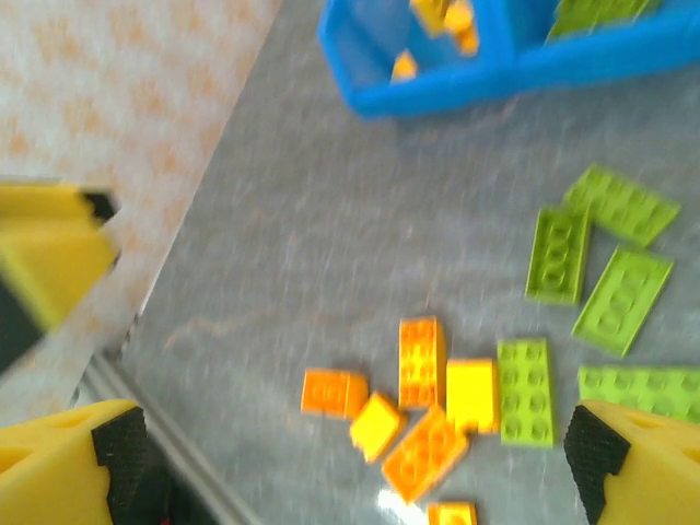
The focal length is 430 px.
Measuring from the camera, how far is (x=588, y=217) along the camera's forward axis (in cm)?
28.3

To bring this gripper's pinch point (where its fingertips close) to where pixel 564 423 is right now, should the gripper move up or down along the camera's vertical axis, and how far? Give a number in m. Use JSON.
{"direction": "down", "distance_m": 0.070}

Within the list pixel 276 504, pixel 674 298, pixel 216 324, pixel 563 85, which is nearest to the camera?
pixel 674 298

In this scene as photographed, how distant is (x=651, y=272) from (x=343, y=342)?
0.244 meters

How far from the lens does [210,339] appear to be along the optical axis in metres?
0.514

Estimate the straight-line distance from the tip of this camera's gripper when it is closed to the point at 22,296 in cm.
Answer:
12.0

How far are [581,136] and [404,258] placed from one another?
0.558 ft

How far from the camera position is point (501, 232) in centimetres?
33.7

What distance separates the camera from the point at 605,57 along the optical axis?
285mm

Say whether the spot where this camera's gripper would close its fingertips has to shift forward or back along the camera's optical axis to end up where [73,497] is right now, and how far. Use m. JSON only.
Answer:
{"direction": "back", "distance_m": 0.022}

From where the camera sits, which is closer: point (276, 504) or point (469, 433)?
point (469, 433)

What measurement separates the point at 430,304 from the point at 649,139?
0.196 meters

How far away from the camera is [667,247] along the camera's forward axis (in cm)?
26.8

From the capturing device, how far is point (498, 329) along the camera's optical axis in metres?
0.315

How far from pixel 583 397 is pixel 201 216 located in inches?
20.80

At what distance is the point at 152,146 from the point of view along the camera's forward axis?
2.194ft

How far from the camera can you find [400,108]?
406mm

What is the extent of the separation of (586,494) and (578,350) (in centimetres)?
21.7

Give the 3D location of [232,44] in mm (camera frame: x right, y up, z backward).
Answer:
(-206, 363, -717)

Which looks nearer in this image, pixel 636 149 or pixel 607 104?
pixel 636 149

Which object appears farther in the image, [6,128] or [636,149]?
[6,128]

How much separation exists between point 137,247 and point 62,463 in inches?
27.56

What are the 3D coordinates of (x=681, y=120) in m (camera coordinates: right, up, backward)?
(0.221, 0.093, -0.285)

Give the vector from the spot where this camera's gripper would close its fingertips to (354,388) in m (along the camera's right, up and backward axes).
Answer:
(0.000, -0.070, -0.251)

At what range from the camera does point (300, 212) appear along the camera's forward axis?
1.606 feet

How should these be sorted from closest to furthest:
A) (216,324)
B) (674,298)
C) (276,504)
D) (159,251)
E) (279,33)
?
1. (674,298)
2. (276,504)
3. (216,324)
4. (279,33)
5. (159,251)

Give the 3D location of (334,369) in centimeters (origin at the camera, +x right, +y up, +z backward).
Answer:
(-1.9, -10.1, -39.1)
